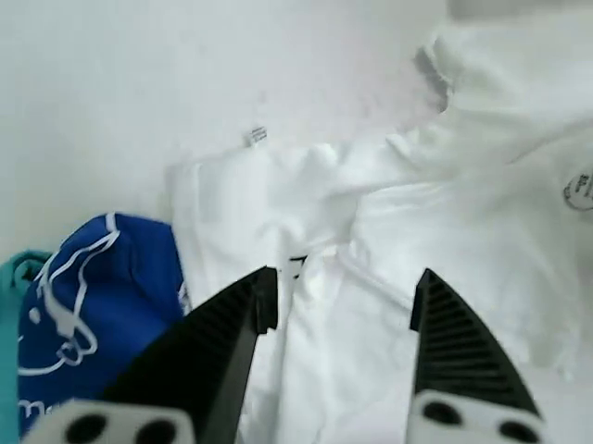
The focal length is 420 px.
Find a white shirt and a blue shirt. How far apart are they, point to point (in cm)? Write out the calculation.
White shirt: pixel (445, 214), depth ≈ 25.9 cm
Blue shirt: pixel (102, 286), depth ≈ 26.1 cm
Offset in the image plane ≈ 21.7 cm
Depth offset = 26.1 - 25.9 = 0.2 cm
Distance = √(offset in the image plane² + depth offset²) = √(21.7² + 0.2²) = 21.7 cm
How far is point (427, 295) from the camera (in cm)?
11.6
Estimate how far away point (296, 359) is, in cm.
28.7
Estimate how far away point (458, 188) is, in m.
0.256
